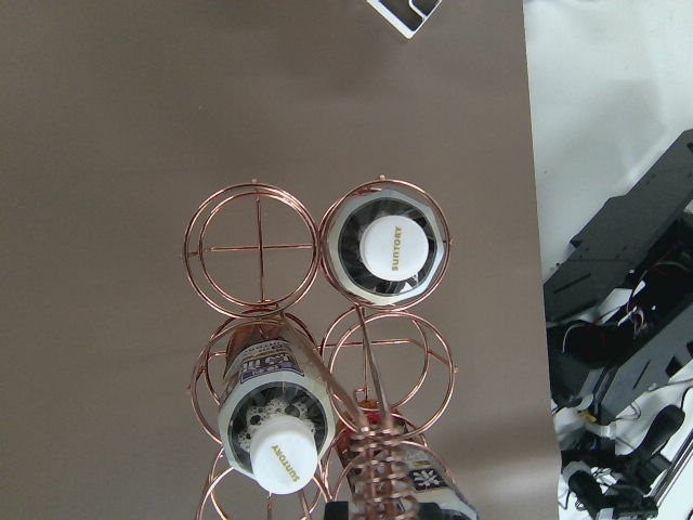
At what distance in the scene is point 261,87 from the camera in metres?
0.523

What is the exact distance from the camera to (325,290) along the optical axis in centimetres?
53.7

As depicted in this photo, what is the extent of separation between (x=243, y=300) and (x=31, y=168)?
0.235 metres

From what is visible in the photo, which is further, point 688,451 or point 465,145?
point 688,451

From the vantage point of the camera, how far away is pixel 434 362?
1.849 feet

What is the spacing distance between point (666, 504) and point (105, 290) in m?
0.838

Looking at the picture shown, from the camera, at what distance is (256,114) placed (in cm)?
52.2

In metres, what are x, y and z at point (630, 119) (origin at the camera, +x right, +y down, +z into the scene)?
(0.414, -0.209, 0.733)

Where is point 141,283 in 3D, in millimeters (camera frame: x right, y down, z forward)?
(-203, 20, 498)

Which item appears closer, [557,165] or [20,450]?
[20,450]

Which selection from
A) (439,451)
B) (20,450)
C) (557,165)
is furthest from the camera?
(557,165)

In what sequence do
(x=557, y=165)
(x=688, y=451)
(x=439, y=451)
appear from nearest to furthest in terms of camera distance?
(x=439, y=451), (x=557, y=165), (x=688, y=451)

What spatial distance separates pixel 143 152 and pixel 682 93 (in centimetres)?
76.3

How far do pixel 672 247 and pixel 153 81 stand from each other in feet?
2.102

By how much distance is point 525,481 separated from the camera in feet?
1.922

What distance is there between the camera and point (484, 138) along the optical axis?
574 mm

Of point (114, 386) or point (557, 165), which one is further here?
point (557, 165)

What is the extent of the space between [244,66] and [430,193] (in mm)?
239

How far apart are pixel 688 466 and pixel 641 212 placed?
1.354 ft

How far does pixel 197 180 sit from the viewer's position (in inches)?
20.06

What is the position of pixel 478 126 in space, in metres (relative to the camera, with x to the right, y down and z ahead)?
(0.149, -0.155, 0.572)

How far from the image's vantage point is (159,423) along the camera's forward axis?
50.1 centimetres

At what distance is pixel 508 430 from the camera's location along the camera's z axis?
1.906 feet
